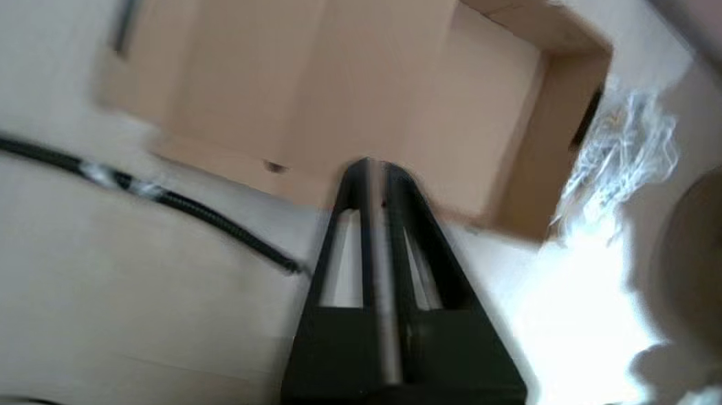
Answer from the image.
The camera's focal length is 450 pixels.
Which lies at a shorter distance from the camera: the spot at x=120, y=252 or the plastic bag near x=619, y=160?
The spot at x=120, y=252
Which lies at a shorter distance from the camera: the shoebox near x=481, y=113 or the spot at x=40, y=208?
The spot at x=40, y=208
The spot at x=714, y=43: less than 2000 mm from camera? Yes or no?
Yes
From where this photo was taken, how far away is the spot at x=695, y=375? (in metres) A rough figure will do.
1.26 m
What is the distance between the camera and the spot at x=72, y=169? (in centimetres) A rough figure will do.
54 cm
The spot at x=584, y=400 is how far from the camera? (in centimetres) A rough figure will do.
109 cm
